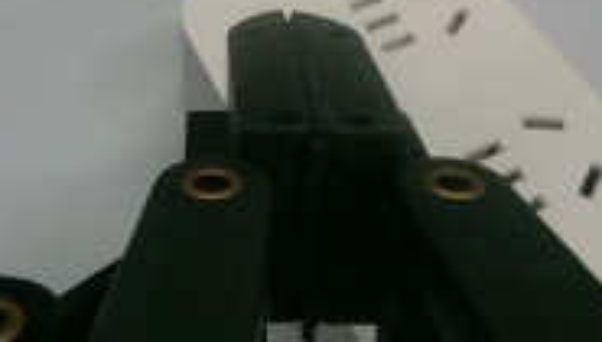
* **which farther the spot at pixel [379, 180] or the spot at pixel [8, 115]:** spot at pixel [8, 115]
* **the spot at pixel [82, 141] observed depth (inches):** 6.7
* **far object the spot at pixel [343, 53] vs the spot at pixel [509, 281]:** spot at pixel [343, 53]
* **camera depth of the spot at pixel [115, 50] (inches):** 7.3
* **depth to the spot at pixel [483, 219] (inches):** 2.9
* **Distance (the spot at pixel [8, 115], the spot at pixel [115, 50]) (inches):** 1.3
